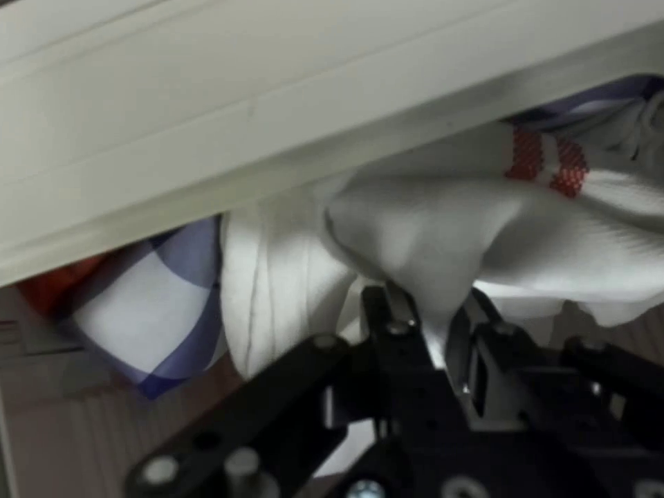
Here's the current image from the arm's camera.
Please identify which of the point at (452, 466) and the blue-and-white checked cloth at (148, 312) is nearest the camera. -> the point at (452, 466)
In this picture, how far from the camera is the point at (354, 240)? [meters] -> 0.148m
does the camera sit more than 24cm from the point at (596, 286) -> no
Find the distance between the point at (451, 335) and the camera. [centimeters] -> 15.7cm
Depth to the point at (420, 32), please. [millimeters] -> 107mm
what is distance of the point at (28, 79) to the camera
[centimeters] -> 12.0cm
